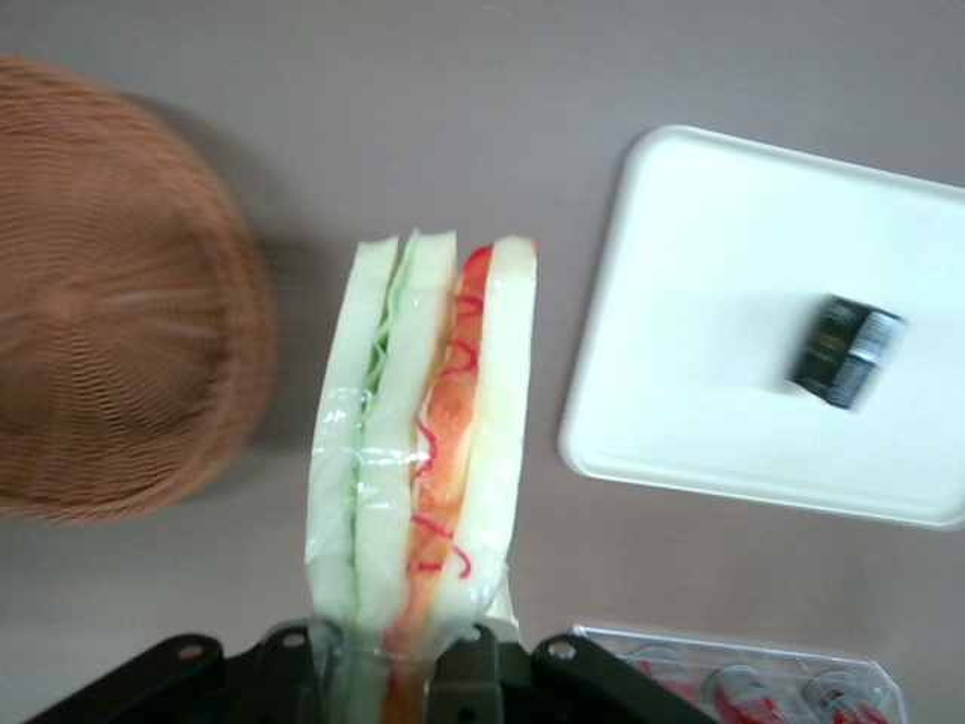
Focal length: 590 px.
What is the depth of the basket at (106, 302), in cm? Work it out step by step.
Physical size ≈ 26.6 cm
Opposite edges: (137, 107), (137, 513)
Size in pixels = 513 - 107 = 406 px
Depth = focal length × physical size / size in pixels = 590 × 26.6 / 406 = 38.7 cm
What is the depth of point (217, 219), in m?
0.350
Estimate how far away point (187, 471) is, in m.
0.400
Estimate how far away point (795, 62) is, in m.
0.398
